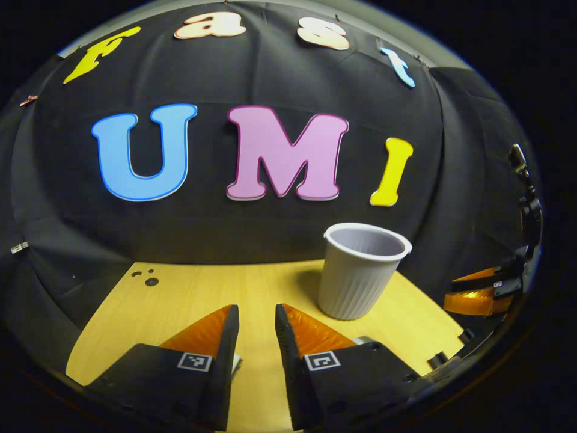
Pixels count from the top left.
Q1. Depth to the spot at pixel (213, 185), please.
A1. Approximately 0.406 m.

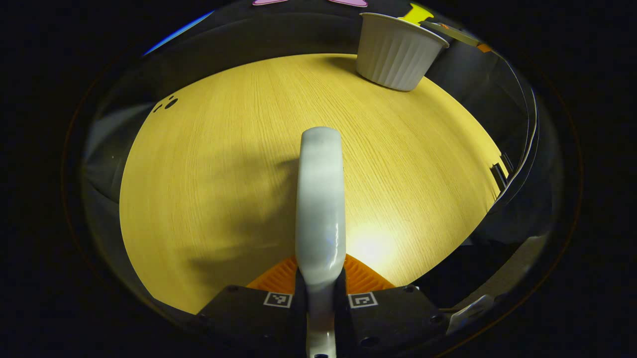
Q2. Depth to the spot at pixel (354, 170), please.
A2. Approximately 0.186 m.

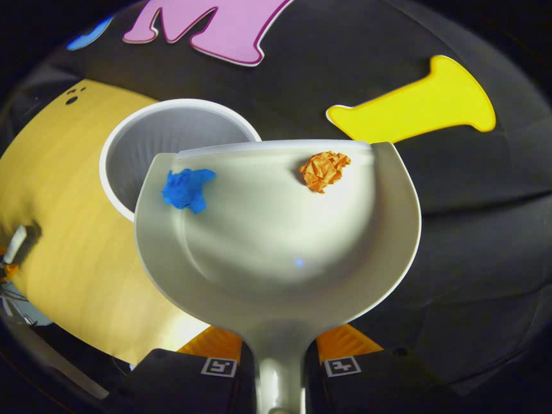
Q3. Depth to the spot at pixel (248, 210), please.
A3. Approximately 0.162 m.

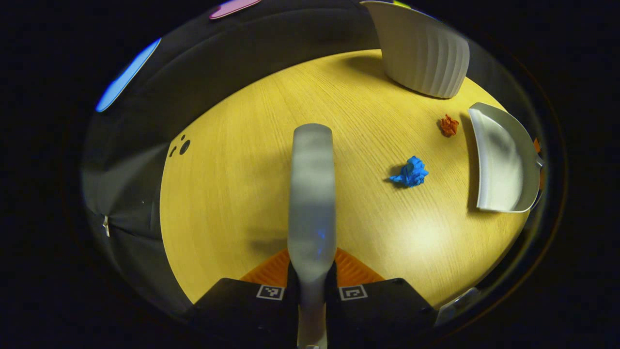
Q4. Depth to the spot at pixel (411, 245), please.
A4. Approximately 0.128 m.

